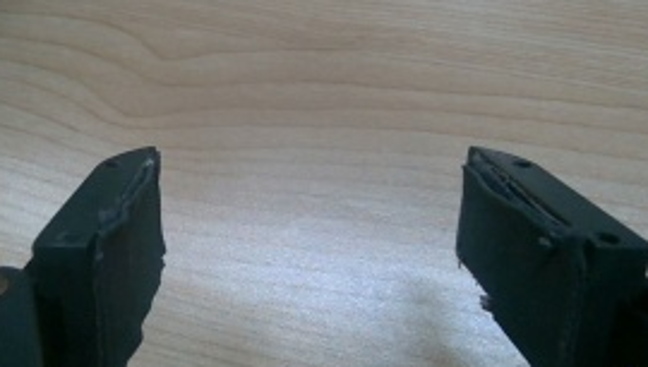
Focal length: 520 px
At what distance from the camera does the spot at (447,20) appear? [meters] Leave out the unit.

0.182

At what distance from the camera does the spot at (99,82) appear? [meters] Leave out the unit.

0.176

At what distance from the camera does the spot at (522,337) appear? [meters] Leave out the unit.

0.087

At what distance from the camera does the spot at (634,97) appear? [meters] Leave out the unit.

0.167

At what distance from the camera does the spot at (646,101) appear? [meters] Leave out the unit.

0.166

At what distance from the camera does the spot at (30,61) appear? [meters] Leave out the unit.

0.182

